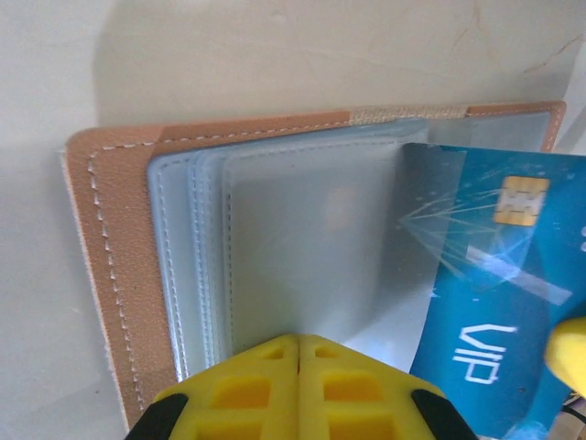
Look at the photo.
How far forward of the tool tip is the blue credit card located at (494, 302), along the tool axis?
0.2 inches
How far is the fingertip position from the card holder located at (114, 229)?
2.2 inches
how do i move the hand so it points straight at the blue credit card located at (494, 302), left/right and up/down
2.0 inches right, 0.5 inches up
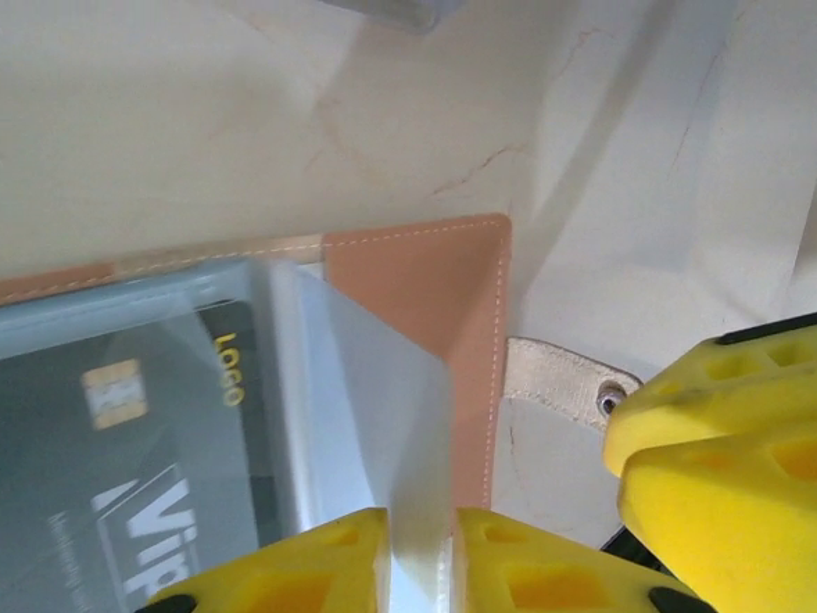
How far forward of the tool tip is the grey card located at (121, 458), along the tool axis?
0.3 inches
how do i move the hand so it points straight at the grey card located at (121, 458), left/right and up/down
2.1 inches left, 0.4 inches up
